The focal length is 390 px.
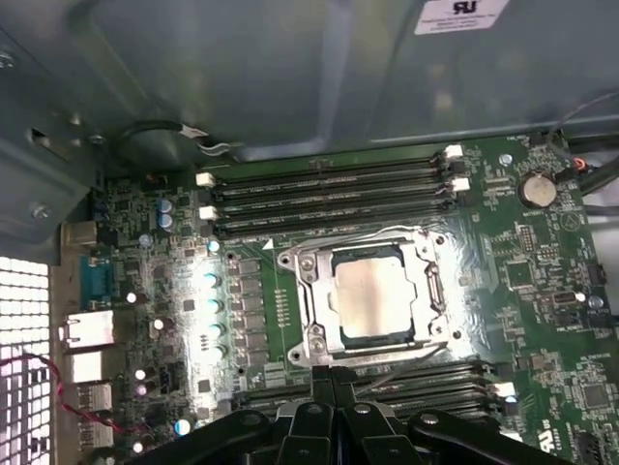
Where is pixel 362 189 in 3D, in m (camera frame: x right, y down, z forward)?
(0.034, -0.029, 0.235)

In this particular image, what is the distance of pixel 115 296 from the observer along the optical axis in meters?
0.22

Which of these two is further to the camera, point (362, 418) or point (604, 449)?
point (604, 449)

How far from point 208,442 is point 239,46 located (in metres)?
0.13

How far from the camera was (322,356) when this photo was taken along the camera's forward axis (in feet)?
0.71

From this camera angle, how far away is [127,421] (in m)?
0.21

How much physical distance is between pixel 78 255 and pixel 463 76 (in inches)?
8.69

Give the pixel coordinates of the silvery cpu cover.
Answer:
(320, 291)

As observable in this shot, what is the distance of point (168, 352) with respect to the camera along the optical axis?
218 millimetres

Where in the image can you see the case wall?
[290,77]

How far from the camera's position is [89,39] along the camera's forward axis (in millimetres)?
130

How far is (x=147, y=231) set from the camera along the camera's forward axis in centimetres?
23.1

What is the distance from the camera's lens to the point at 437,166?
23.5 centimetres

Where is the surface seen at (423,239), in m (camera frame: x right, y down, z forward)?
(0.069, 0.002, 0.229)

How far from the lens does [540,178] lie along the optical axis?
0.23 m

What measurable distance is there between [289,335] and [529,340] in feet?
0.46

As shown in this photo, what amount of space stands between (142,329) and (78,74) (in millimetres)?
138

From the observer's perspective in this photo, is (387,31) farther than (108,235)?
No

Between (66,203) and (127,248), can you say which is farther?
(127,248)
